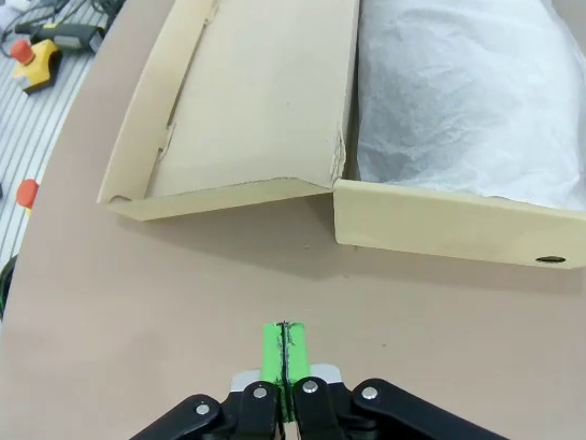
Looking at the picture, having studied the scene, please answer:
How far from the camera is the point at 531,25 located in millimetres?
238

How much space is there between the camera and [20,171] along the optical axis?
564 mm

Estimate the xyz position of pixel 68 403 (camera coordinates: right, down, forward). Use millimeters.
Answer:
(-207, 172, 295)

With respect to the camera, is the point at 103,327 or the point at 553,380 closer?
the point at 553,380

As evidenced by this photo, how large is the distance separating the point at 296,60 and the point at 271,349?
0.685ft

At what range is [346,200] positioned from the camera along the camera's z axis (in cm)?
21.6

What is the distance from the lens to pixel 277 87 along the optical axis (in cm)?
26.6

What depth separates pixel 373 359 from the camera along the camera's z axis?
0.283 metres

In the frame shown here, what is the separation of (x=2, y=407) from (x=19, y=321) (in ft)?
0.331

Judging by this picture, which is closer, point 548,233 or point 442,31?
point 548,233

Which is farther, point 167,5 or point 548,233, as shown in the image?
point 167,5

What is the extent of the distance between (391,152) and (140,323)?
0.246 metres

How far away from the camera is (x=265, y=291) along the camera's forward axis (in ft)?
1.019

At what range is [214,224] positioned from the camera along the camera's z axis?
0.333 meters

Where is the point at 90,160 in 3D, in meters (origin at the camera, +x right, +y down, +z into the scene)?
(-0.212, -0.062, 0.374)

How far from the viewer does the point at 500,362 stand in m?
0.269

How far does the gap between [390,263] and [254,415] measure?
230 mm

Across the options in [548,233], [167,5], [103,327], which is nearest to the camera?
[548,233]

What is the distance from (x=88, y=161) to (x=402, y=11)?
0.337 meters

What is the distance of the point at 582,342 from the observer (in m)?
0.262

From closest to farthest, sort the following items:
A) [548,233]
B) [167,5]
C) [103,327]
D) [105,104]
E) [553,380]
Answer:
[548,233] → [553,380] → [103,327] → [105,104] → [167,5]

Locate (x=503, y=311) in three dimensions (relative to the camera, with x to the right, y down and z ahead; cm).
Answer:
(17.1, 7.4, 28.2)
